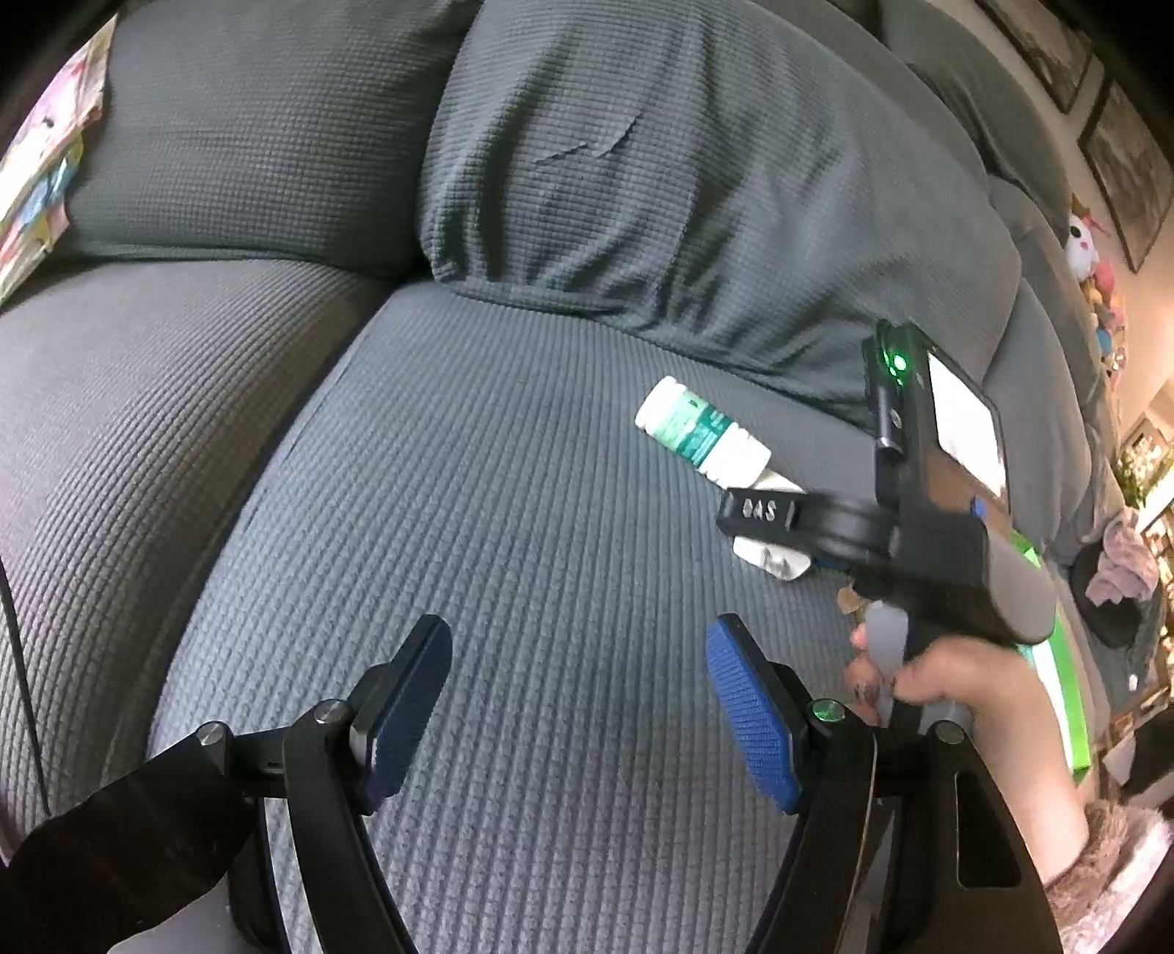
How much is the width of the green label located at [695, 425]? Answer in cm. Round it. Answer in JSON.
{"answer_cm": 3}
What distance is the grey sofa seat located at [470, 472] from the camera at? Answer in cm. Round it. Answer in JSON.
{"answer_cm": 23}
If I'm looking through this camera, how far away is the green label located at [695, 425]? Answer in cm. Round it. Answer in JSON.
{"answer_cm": 26}
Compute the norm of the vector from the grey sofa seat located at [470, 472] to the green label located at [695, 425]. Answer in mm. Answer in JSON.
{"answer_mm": 133}
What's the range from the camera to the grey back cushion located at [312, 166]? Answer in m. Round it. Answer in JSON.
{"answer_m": 0.23}
